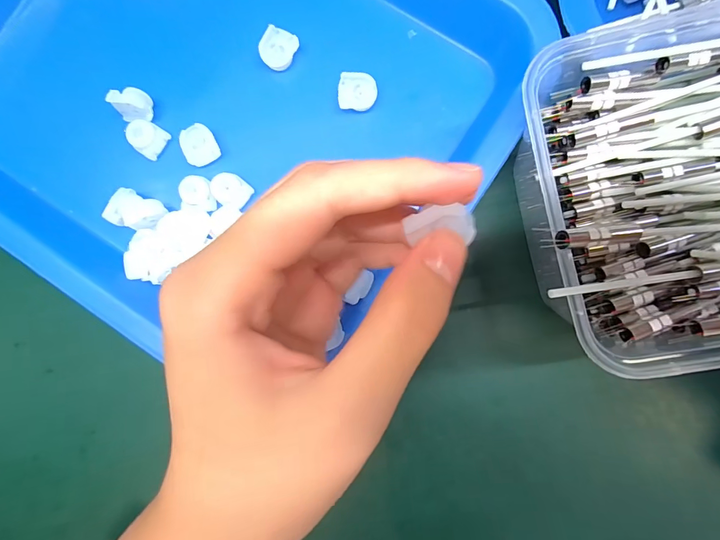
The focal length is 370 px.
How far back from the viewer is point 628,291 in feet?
0.441

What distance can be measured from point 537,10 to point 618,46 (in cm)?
3.9

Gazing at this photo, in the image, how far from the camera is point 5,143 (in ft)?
0.686

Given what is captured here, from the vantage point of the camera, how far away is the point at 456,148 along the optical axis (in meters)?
0.184

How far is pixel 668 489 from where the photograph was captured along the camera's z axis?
0.176 m

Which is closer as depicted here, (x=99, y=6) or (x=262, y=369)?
(x=262, y=369)

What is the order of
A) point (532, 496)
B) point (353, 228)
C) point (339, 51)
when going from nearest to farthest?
point (353, 228) < point (532, 496) < point (339, 51)

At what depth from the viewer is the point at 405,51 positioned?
191mm

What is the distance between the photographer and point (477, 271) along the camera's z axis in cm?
17.7

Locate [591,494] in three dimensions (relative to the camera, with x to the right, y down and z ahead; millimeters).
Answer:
(108, 105, 174)

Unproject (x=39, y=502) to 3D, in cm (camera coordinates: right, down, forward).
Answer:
(-17.1, 12.4, 20.0)

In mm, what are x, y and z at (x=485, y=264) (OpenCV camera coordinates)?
(59, -3, 176)

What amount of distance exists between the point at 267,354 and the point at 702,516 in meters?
0.219

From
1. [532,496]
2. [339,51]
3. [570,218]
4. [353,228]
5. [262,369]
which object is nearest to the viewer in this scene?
[262,369]

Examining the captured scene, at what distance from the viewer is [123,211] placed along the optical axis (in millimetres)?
181

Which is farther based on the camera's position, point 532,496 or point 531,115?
point 532,496

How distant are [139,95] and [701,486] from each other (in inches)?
12.92

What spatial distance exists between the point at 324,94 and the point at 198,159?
0.239 feet

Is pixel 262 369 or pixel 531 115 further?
pixel 531 115

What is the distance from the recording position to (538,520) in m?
0.173

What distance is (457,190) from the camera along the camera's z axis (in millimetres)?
97

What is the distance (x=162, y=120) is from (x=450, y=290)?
182 millimetres

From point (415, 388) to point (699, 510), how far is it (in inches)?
5.56
